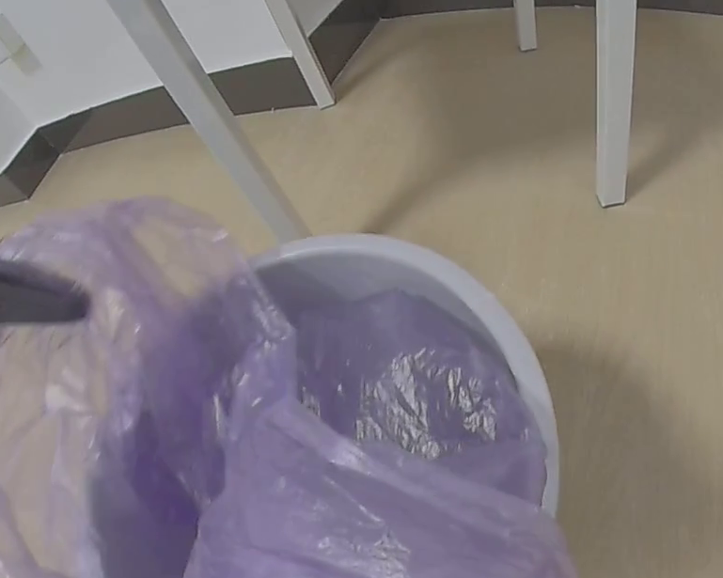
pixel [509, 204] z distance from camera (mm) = 540
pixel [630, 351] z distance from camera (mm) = 386
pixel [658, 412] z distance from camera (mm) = 344
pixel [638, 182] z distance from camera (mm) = 492
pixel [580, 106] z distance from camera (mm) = 599
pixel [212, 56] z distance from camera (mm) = 813
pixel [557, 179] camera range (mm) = 536
